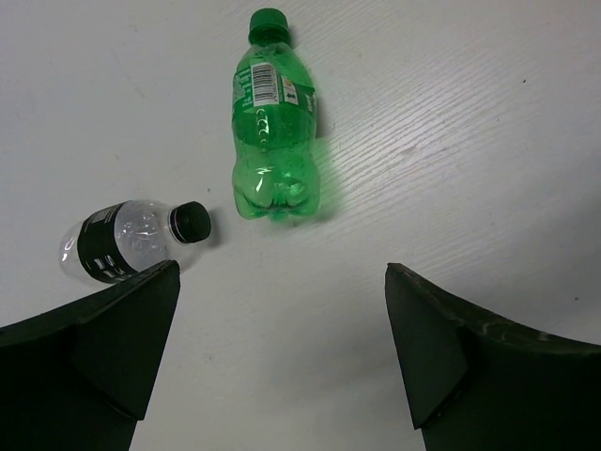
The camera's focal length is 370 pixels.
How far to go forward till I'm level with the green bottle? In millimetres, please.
124

